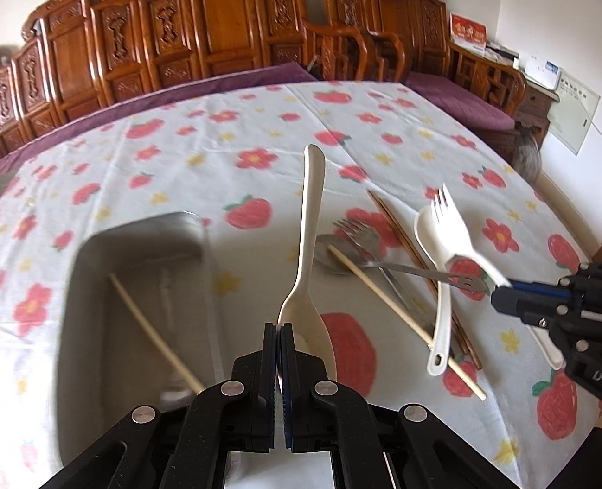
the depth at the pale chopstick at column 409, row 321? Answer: 8.5 inches
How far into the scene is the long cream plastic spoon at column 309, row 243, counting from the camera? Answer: 5.7 inches
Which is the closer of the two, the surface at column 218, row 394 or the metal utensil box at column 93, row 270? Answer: the surface at column 218, row 394
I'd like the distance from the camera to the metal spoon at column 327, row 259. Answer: 10.1 inches
